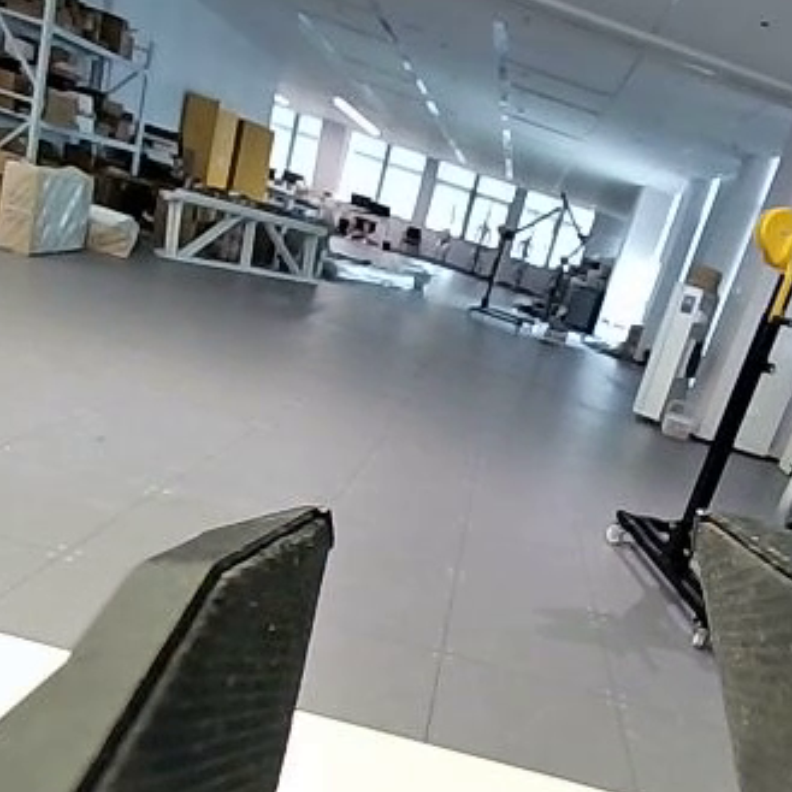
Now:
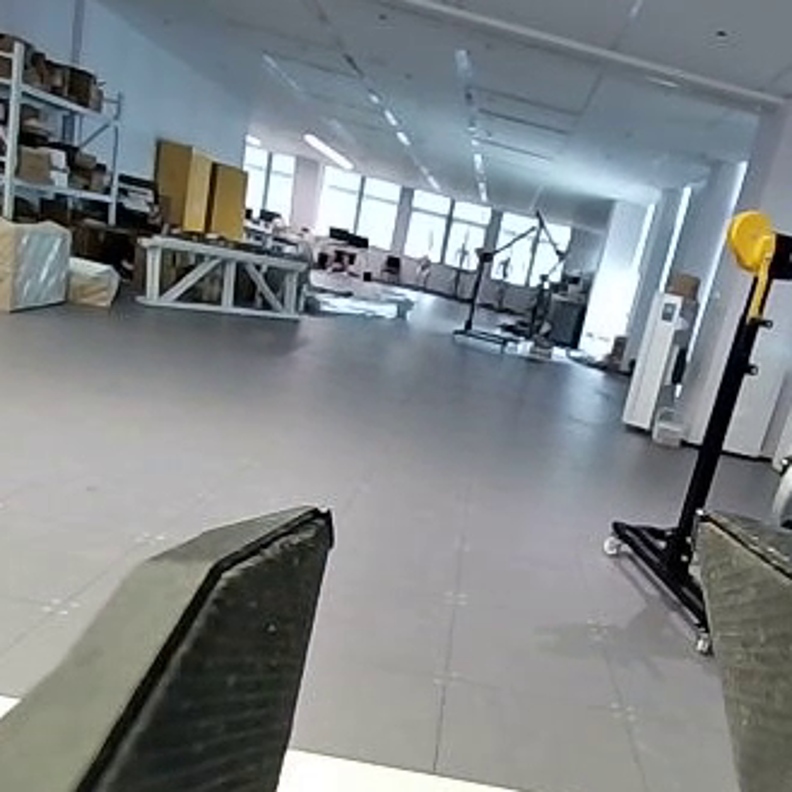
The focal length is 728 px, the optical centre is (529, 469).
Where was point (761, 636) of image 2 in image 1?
on the gripper
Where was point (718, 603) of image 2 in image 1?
on the gripper
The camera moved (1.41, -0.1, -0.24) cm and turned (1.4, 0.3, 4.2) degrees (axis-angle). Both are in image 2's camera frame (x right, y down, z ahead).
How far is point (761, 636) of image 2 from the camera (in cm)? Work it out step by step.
Match in image 1: it moves with the camera, so can't triangulate
Depth by eye ≈ 7.9 cm
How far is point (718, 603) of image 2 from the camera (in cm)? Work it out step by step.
Match in image 1: it moves with the camera, so can't triangulate
Depth by eye ≈ 9.3 cm
